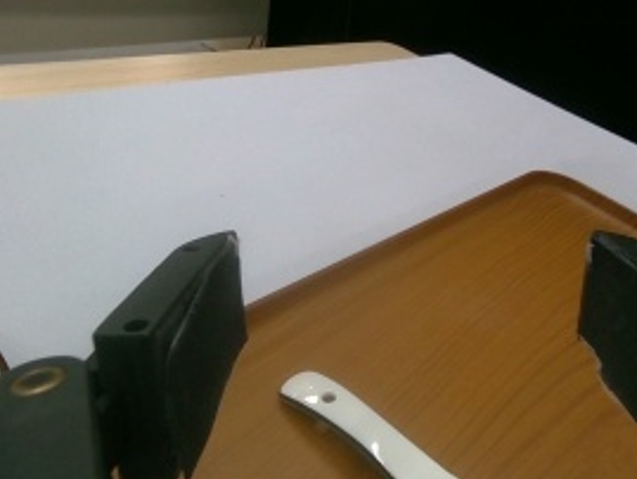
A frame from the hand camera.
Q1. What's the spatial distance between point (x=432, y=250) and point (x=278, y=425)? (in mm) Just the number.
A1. 144

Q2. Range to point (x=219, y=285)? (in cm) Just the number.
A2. 9.1

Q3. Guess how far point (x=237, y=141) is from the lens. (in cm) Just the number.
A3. 35.1

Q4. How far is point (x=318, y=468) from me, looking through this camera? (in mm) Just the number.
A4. 175

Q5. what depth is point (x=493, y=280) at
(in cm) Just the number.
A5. 27.8

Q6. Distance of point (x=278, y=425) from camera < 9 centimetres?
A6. No.

